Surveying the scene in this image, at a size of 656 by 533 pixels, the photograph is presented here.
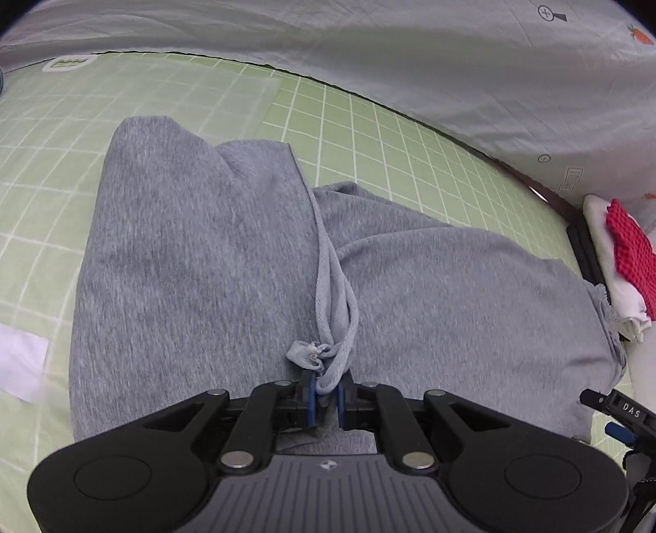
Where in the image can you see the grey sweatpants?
[197, 263]

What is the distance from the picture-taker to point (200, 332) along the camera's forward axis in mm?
140

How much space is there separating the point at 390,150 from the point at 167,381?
335mm

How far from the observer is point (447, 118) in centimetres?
40.7

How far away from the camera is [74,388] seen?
100 mm

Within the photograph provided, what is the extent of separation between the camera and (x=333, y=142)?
0.957ft

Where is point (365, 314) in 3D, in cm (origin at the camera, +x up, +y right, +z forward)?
(-1.1, 2.5, 19.4)

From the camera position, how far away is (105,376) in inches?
4.28

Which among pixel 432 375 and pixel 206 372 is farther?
pixel 432 375

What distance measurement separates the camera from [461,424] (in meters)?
0.071

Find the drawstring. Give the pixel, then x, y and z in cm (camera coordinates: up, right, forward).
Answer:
(334,287), at (0.6, 0.4, 17.2)

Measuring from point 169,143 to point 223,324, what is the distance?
0.120 m

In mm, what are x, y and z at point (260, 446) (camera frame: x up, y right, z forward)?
(-35, -16, 65)

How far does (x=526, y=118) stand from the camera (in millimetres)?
378

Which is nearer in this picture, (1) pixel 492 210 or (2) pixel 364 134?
(2) pixel 364 134

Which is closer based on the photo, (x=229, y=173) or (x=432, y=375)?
(x=229, y=173)

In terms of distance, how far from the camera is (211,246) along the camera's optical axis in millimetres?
155

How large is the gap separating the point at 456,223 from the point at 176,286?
29.5 cm

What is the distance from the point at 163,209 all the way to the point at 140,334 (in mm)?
69
